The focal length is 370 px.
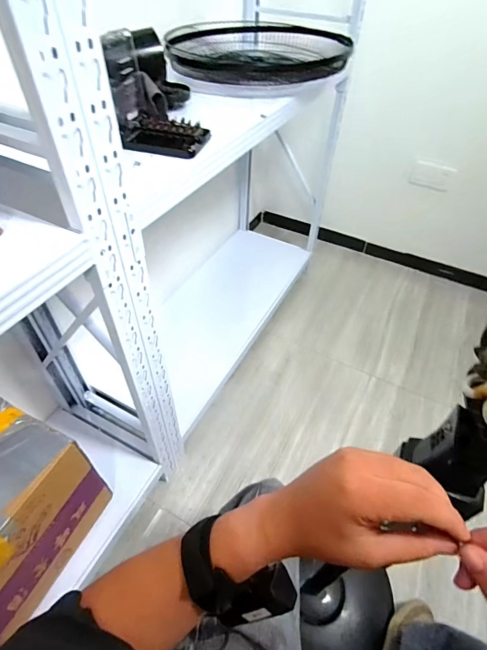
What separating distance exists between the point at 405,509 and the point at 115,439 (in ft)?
3.525

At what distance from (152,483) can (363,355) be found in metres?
0.951

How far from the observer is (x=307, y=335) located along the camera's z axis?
1615mm

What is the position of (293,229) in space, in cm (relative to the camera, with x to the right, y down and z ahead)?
(28.0, -54.0, 209.0)

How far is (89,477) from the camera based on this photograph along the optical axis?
861 millimetres

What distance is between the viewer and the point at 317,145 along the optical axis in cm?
151.6

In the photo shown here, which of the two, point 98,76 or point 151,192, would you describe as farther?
point 151,192

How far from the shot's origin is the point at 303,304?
1741 millimetres

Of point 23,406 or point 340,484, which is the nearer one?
point 340,484

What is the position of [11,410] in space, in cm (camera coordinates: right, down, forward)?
(-50.8, 18.7, 81.0)

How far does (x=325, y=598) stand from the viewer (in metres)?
0.984

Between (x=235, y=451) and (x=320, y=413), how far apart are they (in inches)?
13.44

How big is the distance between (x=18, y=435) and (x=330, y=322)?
4.175 feet

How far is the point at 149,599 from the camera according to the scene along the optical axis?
0.308 metres

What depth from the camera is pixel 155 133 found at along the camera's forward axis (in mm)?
700

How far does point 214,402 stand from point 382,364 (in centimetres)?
69.8

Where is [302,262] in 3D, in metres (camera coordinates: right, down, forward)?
(0.293, -0.310, 1.850)

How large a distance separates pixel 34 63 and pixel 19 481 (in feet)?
2.288

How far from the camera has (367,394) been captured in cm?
140.3

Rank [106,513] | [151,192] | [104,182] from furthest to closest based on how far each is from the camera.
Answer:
[106,513] > [151,192] > [104,182]

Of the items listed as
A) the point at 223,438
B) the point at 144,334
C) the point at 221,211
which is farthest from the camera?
the point at 221,211

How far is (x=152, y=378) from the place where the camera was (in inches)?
32.67
